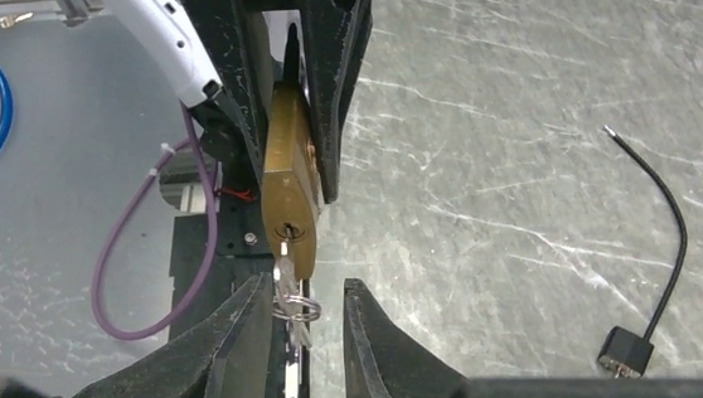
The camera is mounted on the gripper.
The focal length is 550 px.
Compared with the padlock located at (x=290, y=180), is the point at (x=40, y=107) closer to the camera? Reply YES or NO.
NO
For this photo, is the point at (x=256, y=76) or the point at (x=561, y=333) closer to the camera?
point at (x=256, y=76)
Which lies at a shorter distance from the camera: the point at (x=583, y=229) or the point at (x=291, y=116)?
point at (x=291, y=116)
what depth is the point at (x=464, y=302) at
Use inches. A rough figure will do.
19
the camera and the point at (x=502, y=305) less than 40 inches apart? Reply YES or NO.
YES
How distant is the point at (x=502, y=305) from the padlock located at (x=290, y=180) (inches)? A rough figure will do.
15
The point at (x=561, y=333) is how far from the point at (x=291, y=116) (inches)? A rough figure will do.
15
